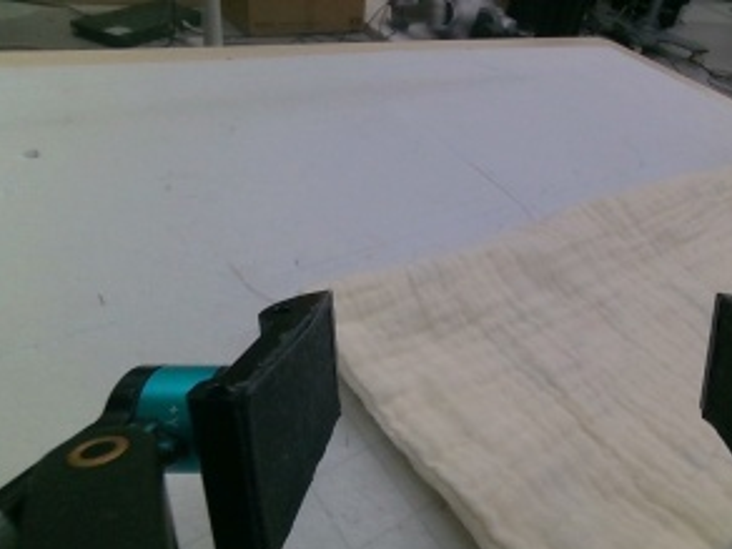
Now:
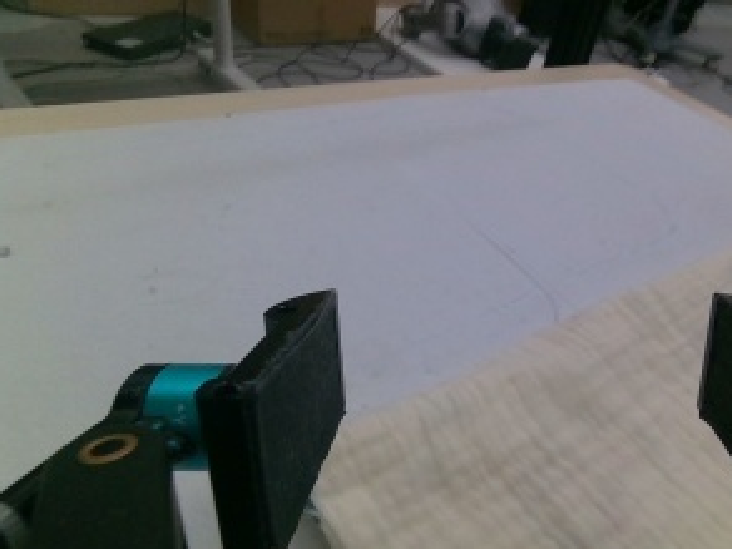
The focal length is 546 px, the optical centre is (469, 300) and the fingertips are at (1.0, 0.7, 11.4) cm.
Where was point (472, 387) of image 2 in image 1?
[455, 258]
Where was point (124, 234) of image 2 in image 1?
[140, 146]
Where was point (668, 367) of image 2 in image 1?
[628, 258]
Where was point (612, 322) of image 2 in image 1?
[579, 219]
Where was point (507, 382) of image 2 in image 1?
[485, 256]
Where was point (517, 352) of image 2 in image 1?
[494, 238]
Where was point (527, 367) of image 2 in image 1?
[502, 246]
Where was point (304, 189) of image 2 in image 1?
[302, 120]
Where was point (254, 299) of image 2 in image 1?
[258, 200]
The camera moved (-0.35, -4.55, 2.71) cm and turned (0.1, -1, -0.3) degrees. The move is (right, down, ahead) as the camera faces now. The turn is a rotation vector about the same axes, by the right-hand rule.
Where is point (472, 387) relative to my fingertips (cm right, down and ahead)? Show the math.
Match in image 1: (455, 258)
Lens distortion: small
Corrected for the turn = (455, 258) rotated by (-0.1, 1, 0.3) degrees = (465, 259)
Disparity in y = 259 - 387 = -128 px
Pixels from centre = 259 - 300 = -41 px
Depth = (focal length · move down - pixels from centre · move ahead) / disparity = (546 · (-4.55) - (-41) · 2.71) / (-128) = (-2484.3 - (-111.11)) / (-128) = -2373.19 / (-128) = 18.5 cm
Right of the camera = (x - centre x) · depth / focal length = (472 - 469) · 18.5 / 546 = 0.1 cm
Down from the camera = (y - centre y) · depth / focal length = (387 - 300) · 18.5 / 546 = 2.9 cm
Offset = (right, down, depth) - fingertips = (0.1, 2.9, 18.5) - (1.0, 0.7, 11.4) = (-0.9, 2.2, 7.1) cm
If I closed now, would that point be between the fingertips? no
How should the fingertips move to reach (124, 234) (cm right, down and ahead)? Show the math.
Match in image 1: (140, 146)
Lens distortion: small
Corrected for the turn = (140, 146) rotated by (-0.1, 1, 0.3) degrees = (154, 147)
Disparity in y = 147 - 234 = -87 px
Pixels from centre = 147 - 300 = -153 px
Depth = (focal length · move down - pixels from centre · move ahead) / disparity = (546 · (-4.55) - (-153) · 2.71) / (-87) = (-2484.3 - (-414.63)) / (-87) = -2069.67 / (-87) = 23.8 cm
Right of the camera = (x - centre x) · depth / focal length = (124 - 469) · 23.8 / 546 = -15.0 cm
Down from the camera = (y - centre y) · depth / focal length = (234 - 300) · 23.8 / 546 = -2.9 cm
Offset = (right, down, depth) - fingertips = (-15.0, -2.9, 23.8) - (1.0, 0.7, 11.4) = (-16.0, -3.6, 12.4) cm
If I closed now, would that point be between the fingertips? no
